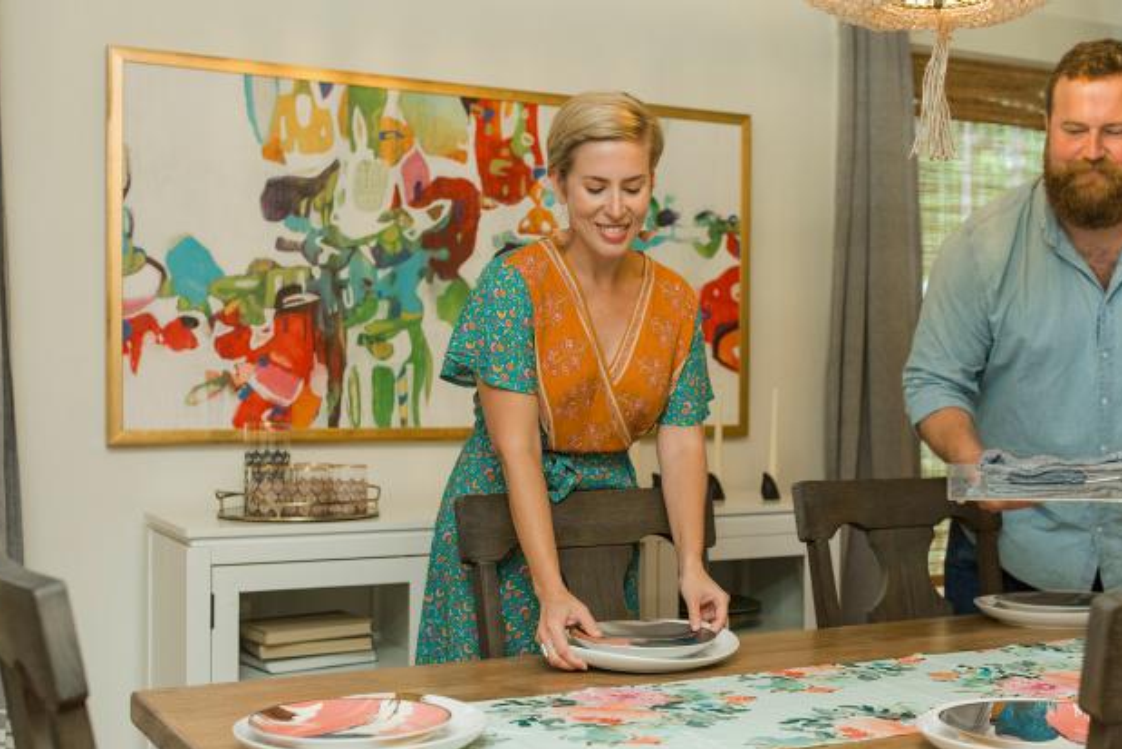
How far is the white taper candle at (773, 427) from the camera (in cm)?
369.5
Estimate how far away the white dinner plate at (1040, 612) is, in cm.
243.2
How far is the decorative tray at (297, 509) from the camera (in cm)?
316.6
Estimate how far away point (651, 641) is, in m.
2.068
